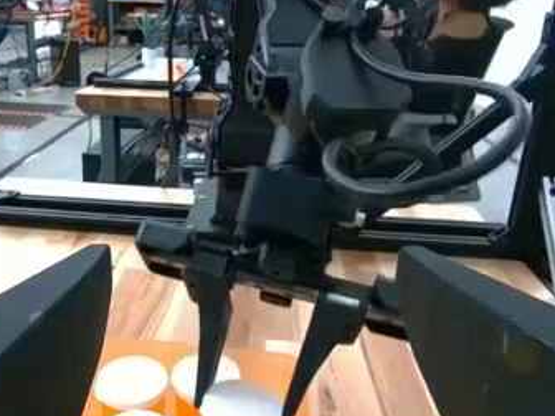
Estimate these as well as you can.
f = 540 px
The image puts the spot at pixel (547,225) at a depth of 68.2 centimeters.
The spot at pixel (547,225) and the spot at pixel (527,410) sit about 67.2 centimeters from each other.
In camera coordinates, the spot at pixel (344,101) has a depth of 30.3 centimeters.
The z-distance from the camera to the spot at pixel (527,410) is 7.6 centimeters.
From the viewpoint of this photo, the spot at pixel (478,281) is 9.2 centimeters away.
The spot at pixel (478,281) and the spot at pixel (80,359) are 6.6 centimeters apart.
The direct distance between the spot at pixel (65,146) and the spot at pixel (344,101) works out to 351.5 centimeters.
